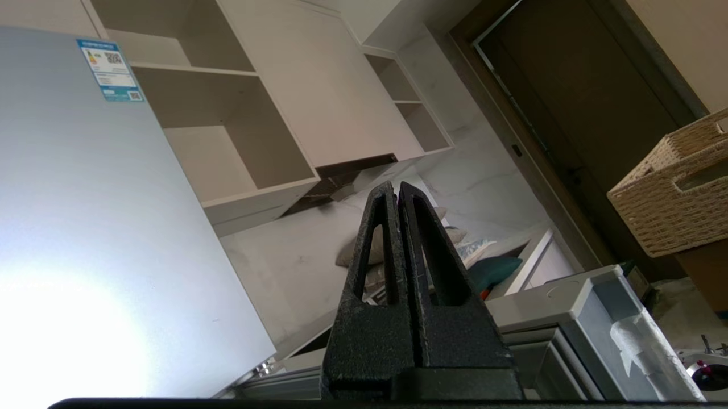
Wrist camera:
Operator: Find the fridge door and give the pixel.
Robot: (85, 228)
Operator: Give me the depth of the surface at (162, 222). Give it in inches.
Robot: 23.7
